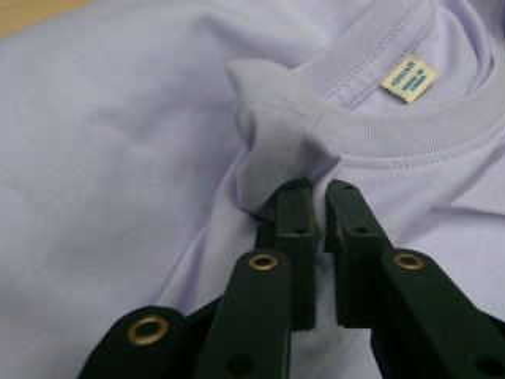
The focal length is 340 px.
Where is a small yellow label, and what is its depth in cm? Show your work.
Location: (409, 79)
Edge pixels: (397, 66), (421, 91)
Size in the image = √((421 − 397)² + (91 − 66)²) = 35 px
True size ≈ 1.6 cm
Distance = focal length × true size / size in the image = 340 × 1.6 / 35 = 15.5 cm
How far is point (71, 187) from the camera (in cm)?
10.1
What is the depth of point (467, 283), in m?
0.123
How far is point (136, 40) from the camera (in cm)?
13.1
